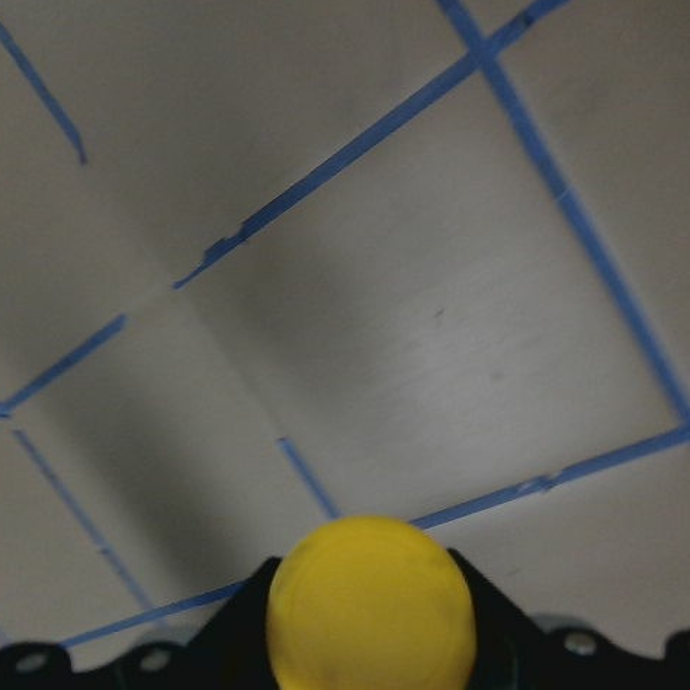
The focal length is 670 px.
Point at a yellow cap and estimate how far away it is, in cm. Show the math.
Position in the image: (369, 602)
Opposite edges: (269, 603), (471, 603)
Apparent size = 471 - 269 = 202 px
Physical size ≈ 3.9 cm
Distance = focal length · physical size / apparent size = 670 · 3.9 / 202 = 12.9 cm
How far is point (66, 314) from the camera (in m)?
0.525
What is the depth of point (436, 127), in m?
0.369
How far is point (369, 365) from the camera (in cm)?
44.5
